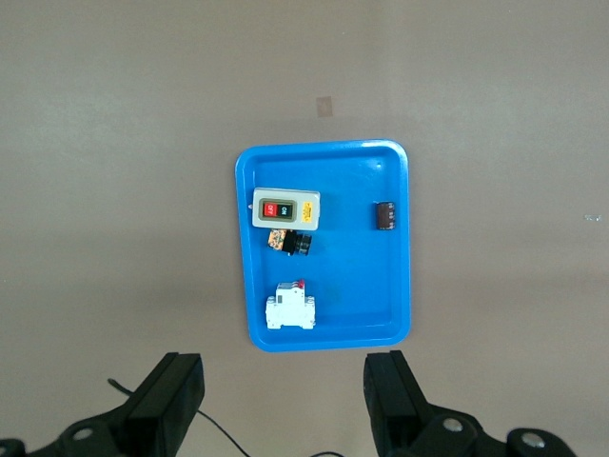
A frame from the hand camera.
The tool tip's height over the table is 0.446m.
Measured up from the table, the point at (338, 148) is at 0.020m.
